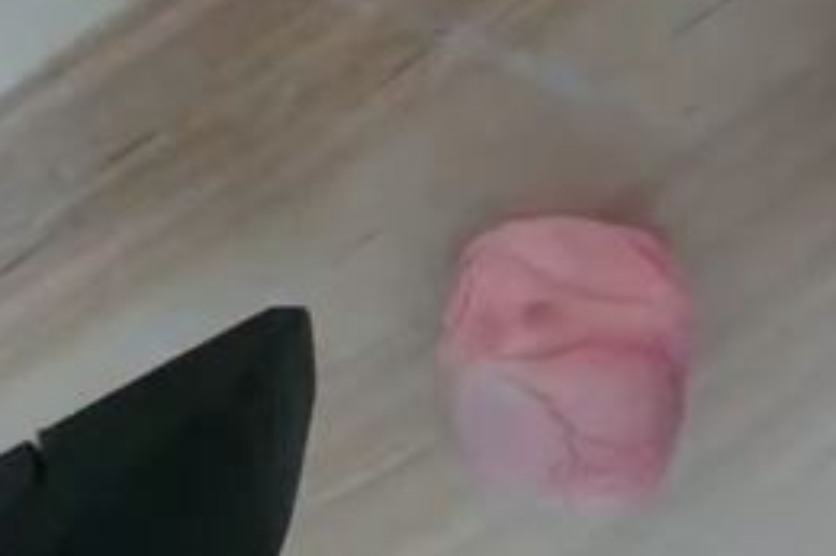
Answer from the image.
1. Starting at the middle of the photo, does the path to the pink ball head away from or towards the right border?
towards
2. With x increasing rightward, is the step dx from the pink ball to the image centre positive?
no
